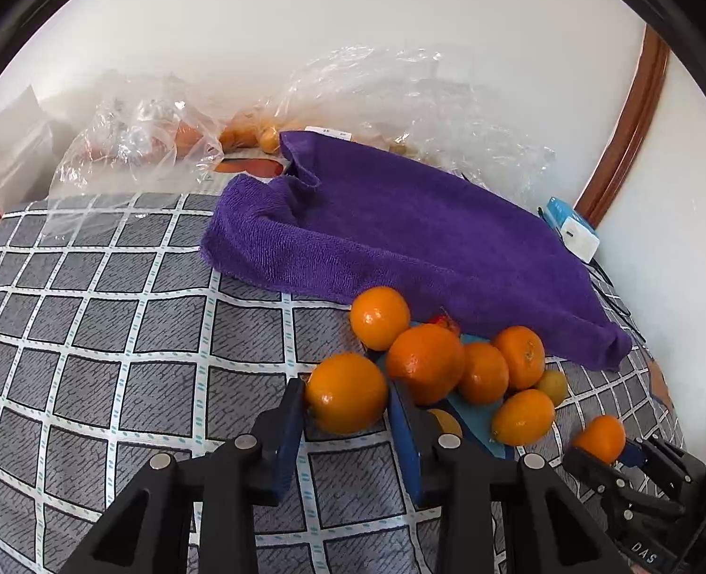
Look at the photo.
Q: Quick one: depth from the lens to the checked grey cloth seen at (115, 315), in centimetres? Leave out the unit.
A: 11.5
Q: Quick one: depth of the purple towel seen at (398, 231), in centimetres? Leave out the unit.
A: 23.8
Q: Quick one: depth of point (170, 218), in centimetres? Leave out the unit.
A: 17.3
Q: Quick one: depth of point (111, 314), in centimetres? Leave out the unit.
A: 11.5
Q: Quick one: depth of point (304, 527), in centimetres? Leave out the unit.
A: 7.9
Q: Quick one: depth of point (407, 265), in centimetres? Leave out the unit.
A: 15.3
